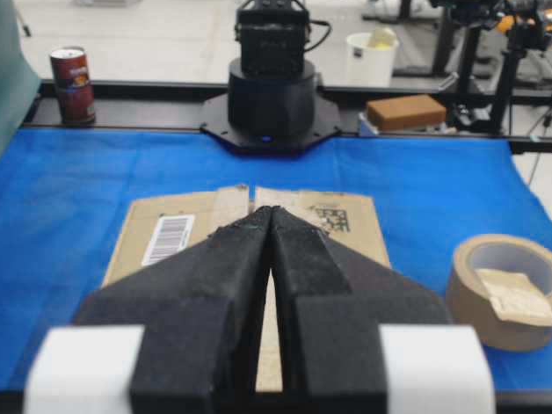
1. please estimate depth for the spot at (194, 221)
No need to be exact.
42 centimeters
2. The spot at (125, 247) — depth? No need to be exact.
39 centimeters
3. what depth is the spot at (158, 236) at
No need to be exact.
40 centimeters
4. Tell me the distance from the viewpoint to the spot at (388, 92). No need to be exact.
75 centimeters
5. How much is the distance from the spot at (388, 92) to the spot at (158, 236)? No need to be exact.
45 centimeters
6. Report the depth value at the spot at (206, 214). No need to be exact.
43 centimeters
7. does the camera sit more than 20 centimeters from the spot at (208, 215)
yes
